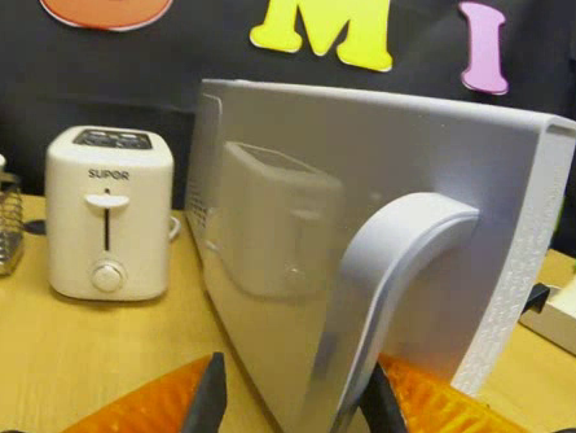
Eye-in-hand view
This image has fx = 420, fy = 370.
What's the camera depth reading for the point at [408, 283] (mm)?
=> ~109 mm
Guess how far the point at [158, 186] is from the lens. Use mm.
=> ~336 mm
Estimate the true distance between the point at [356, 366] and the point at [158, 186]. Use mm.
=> ~267 mm
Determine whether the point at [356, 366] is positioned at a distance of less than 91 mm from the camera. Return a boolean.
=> false
